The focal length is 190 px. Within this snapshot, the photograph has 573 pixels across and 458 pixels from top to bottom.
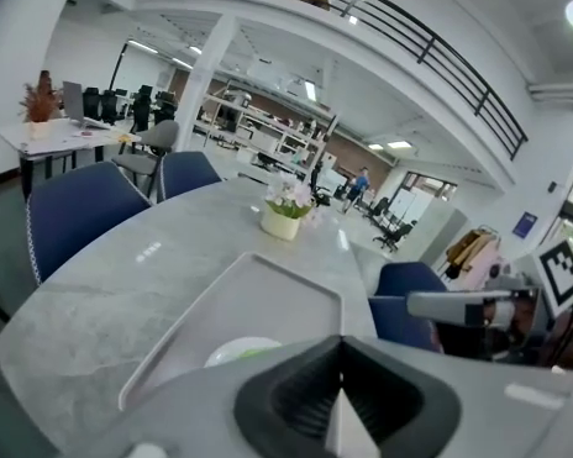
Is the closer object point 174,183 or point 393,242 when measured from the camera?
point 174,183

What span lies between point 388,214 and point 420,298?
5863mm

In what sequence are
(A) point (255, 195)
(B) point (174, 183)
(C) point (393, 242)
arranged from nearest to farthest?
(B) point (174, 183) → (A) point (255, 195) → (C) point (393, 242)

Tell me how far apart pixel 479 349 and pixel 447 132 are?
135.96 inches

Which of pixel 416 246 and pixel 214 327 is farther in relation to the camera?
pixel 416 246

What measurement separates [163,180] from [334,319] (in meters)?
0.727

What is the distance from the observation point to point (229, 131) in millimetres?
2899

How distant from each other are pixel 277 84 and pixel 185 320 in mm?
2989

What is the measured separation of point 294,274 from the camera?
0.451 meters

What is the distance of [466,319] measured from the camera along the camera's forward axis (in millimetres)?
105

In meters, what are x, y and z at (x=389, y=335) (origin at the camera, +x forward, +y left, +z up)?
(0.423, -0.282, -0.305)

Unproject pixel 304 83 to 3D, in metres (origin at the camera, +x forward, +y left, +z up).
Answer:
(3.461, -0.225, 3.077)

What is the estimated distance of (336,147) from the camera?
195.55 inches

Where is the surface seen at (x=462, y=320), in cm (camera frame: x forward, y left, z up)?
(10.8, -15.4, -8.2)

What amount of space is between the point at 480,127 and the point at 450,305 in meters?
3.742

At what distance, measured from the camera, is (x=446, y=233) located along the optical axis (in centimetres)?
294.7

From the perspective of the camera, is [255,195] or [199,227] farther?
[255,195]

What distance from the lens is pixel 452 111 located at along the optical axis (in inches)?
73.07

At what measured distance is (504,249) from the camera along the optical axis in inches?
66.34

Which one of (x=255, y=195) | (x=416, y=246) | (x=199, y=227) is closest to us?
(x=199, y=227)

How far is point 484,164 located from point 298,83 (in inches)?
159.44

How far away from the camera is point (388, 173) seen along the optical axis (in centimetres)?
497.0

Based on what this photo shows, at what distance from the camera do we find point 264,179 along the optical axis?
3.060 m
